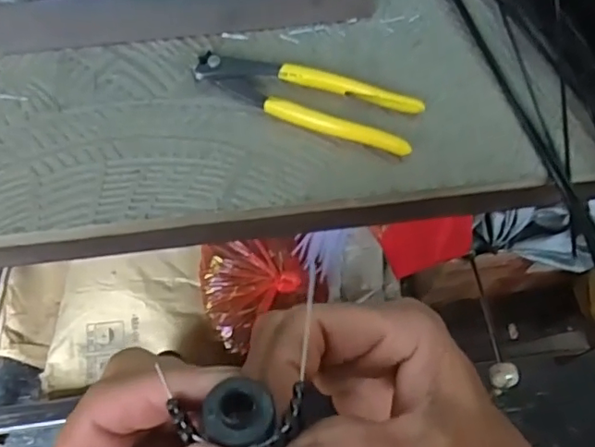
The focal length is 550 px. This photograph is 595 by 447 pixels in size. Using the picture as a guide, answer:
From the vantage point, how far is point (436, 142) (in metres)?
0.395

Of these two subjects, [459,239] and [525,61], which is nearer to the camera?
[525,61]

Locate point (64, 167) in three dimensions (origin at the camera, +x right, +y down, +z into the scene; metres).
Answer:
(-0.155, -0.037, 0.366)

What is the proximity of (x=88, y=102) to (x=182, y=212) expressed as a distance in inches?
4.70

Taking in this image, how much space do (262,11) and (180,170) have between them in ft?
0.544

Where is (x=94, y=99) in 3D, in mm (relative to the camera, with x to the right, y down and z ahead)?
(-146, -90, 399)

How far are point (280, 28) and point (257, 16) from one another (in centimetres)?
2.2

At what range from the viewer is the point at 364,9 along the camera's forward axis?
0.460 metres

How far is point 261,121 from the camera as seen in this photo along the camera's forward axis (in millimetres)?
393

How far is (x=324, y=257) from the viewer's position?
98.0cm

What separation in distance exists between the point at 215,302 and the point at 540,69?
0.730 metres

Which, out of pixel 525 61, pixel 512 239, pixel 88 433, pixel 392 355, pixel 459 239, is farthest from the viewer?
pixel 512 239

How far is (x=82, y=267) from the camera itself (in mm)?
1068

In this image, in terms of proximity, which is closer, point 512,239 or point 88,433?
point 88,433

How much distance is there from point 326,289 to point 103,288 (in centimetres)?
43.3

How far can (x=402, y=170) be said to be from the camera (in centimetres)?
38.0

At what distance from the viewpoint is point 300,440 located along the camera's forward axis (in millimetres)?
151

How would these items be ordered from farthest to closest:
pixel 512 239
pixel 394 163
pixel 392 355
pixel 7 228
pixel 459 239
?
pixel 512 239 → pixel 459 239 → pixel 394 163 → pixel 7 228 → pixel 392 355

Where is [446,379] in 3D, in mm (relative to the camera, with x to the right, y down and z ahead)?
(50, 52, 185)

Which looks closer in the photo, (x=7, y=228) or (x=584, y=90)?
(x=7, y=228)

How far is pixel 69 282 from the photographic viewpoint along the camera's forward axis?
1.077 metres

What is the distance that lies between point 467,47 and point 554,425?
934 mm

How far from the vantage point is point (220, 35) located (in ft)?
1.439
